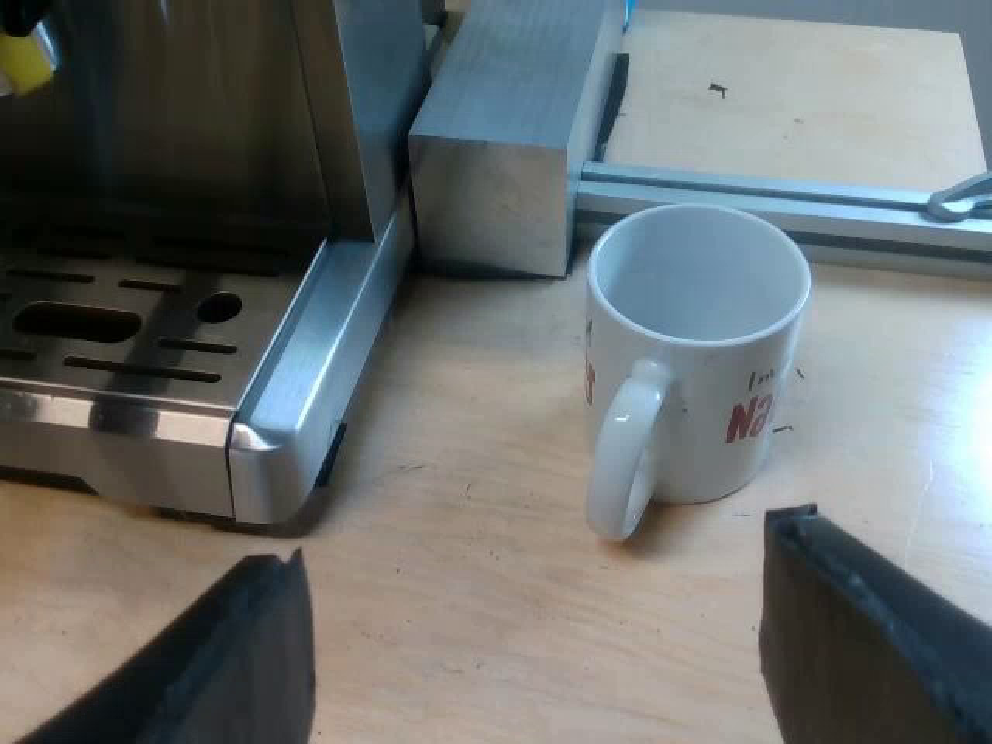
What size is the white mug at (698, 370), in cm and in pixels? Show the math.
Physical size: about 12.1 cm
Edge pixels: (698, 205), (698, 502)
Size in the image = 502 - 205 = 297 px
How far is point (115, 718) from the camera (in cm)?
7.4
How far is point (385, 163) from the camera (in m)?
0.439
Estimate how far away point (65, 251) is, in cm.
43.2
